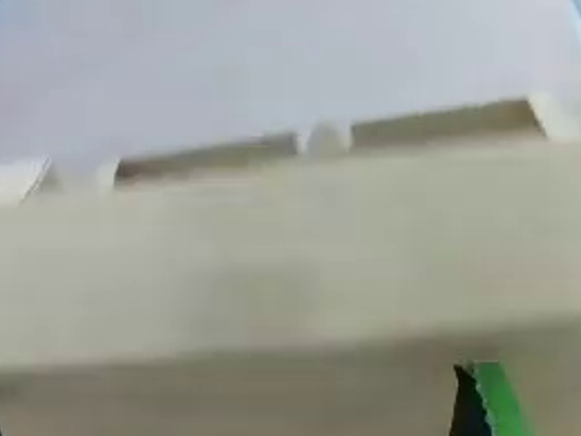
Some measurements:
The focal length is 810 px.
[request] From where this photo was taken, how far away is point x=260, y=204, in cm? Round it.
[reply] 11 cm.
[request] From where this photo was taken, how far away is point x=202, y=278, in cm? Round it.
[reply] 11 cm.
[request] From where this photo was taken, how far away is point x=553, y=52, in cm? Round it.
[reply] 58 cm.
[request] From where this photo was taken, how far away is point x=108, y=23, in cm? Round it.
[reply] 75 cm.
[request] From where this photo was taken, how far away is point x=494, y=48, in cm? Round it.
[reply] 60 cm.
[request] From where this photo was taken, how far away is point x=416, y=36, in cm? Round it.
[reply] 63 cm.
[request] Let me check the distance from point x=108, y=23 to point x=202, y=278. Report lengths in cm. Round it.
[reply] 69 cm.
